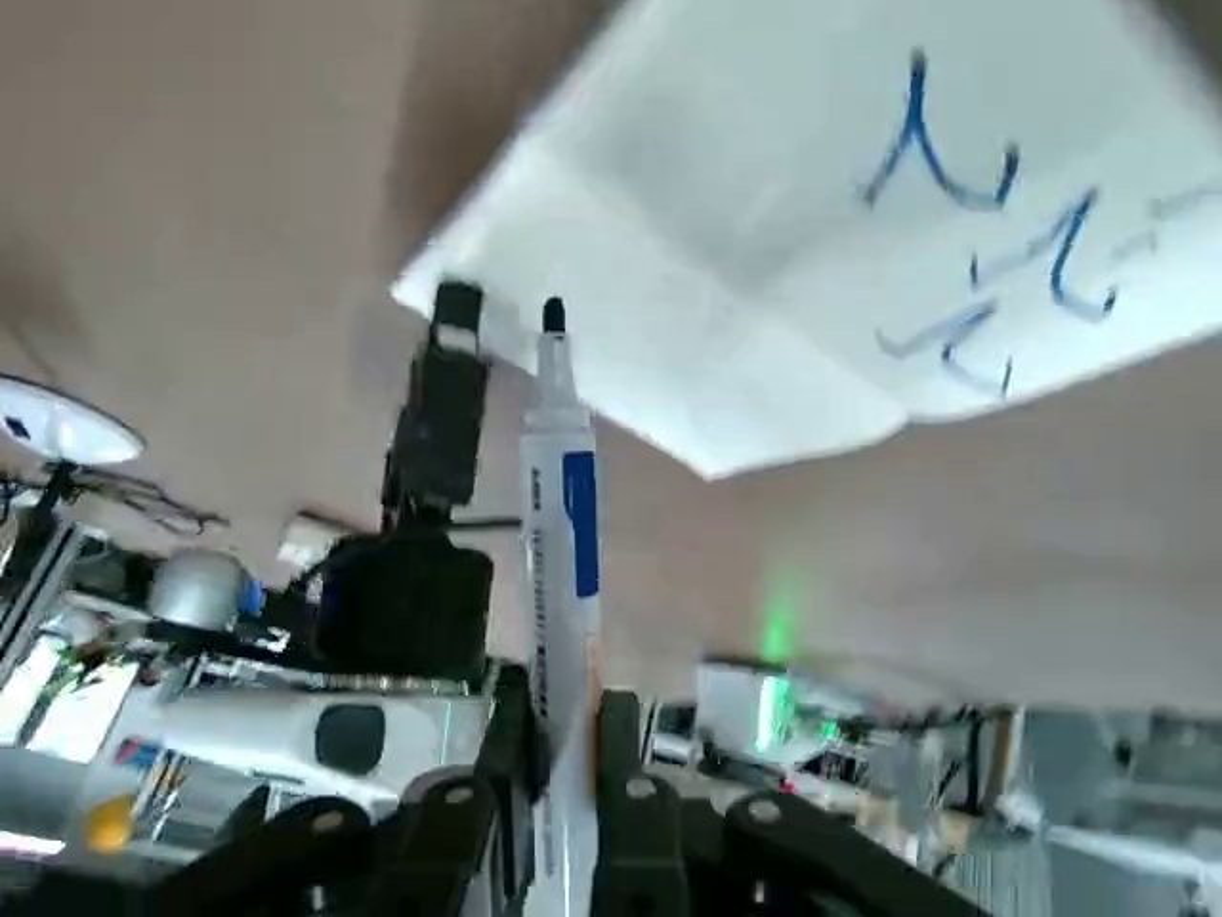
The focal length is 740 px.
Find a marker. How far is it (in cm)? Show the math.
Pixel: (558, 430)
Endpoints: (532, 608), (599, 606)
Size in pixels = √((599 − 532)² + (608 − 606)²) = 67 px
Actual size ≈ 1.2 cm
Depth = focal length × actual size / size in pixels = 740 × 1.2 / 67 = 13.3 cm
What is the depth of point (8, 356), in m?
0.607
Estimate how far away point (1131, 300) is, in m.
0.246
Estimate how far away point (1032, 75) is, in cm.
18.8
